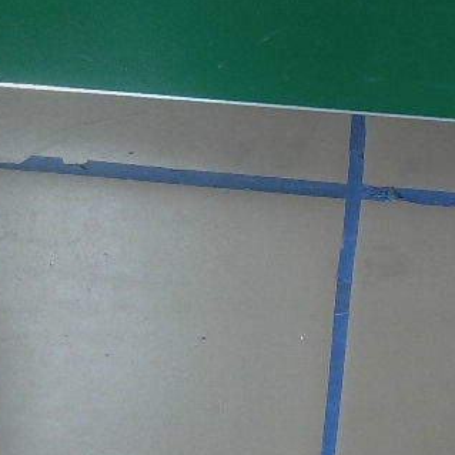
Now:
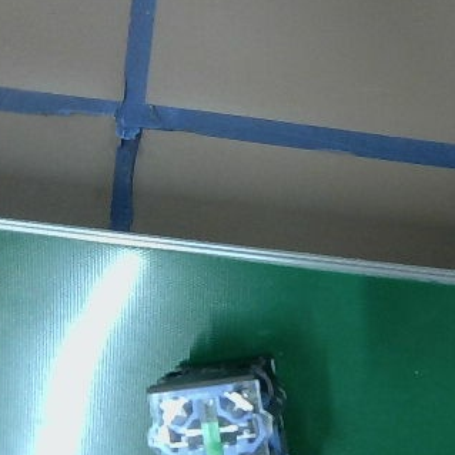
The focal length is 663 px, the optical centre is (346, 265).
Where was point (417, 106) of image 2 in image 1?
out of view
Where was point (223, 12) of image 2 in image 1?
out of view
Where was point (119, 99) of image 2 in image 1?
out of view
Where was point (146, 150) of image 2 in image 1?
out of view
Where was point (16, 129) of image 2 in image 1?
out of view
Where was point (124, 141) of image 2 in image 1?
out of view
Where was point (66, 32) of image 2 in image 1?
out of view
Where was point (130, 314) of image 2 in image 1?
out of view
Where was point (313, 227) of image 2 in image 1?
out of view
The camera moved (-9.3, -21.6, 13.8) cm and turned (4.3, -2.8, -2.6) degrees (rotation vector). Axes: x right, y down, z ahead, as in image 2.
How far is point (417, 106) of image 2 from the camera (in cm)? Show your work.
In image 1: out of view, so can't triangulate
Estimated depth ~ 27.4 cm
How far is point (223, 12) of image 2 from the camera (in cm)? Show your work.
In image 1: out of view, so can't triangulate
Estimated depth ~ 27.2 cm
